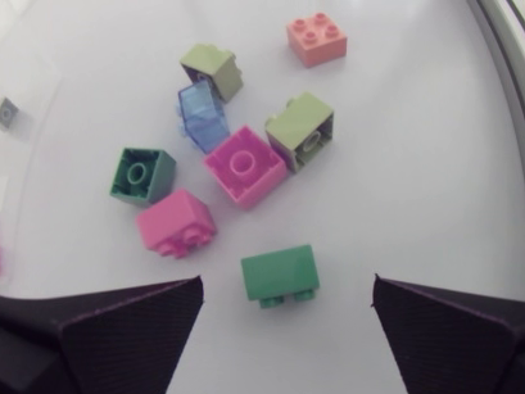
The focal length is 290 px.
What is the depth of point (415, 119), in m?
0.17
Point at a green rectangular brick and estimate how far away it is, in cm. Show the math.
Pixel: (279, 277)
Endpoints: (244, 284), (316, 270)
Span in the image = √((316 − 244)² + (284 − 270)²) = 73 px
True span ≈ 3.1 cm
Depth = focal length × true span ÷ span in the image = 290 × 3.1 ÷ 73 = 12.3 cm
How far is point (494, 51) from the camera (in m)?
0.17
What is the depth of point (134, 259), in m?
0.16
